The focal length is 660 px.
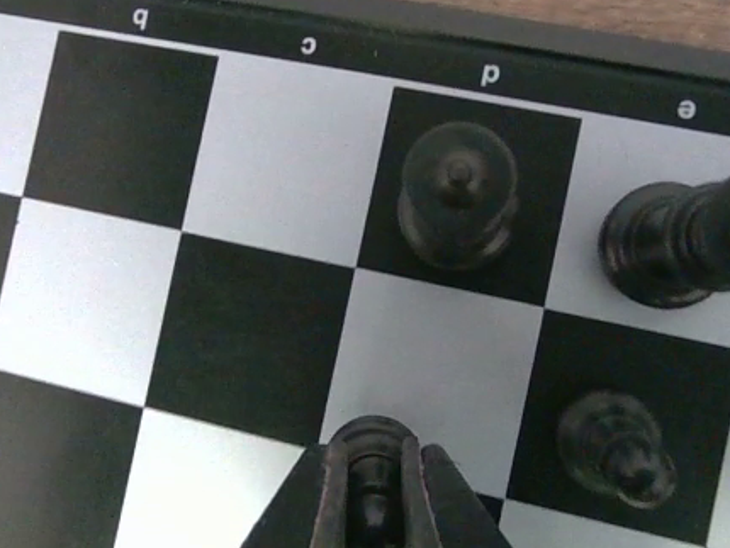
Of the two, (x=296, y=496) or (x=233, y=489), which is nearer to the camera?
(x=296, y=496)

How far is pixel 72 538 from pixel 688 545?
104mm

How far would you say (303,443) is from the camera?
11.3 centimetres

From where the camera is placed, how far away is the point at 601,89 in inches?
4.21

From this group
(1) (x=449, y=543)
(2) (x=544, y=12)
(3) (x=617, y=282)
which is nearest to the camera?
(1) (x=449, y=543)

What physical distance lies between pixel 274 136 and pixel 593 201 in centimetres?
5.5

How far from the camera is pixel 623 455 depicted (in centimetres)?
8.8

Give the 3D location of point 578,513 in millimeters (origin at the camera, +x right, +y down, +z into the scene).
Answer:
(34, 38, 107)

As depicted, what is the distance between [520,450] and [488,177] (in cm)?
5.5

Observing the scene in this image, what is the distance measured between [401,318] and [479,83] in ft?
0.135

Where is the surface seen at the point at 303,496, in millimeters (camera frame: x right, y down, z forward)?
(-7, 25, 76)

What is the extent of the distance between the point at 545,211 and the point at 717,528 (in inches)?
2.22

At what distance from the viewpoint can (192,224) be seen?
0.116 meters

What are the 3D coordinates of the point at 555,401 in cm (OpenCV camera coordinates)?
(3.1, 2.0, 10.8)

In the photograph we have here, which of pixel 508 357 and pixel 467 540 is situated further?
pixel 508 357

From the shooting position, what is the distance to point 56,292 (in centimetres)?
11.9

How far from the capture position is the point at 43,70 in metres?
0.120

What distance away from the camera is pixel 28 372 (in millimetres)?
120

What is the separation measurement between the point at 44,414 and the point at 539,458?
0.283 ft

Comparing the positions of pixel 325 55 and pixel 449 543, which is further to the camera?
pixel 325 55

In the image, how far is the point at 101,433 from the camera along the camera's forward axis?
11.8cm

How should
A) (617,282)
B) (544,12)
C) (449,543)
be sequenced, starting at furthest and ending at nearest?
(544,12)
(617,282)
(449,543)

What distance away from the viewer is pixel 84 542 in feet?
0.387
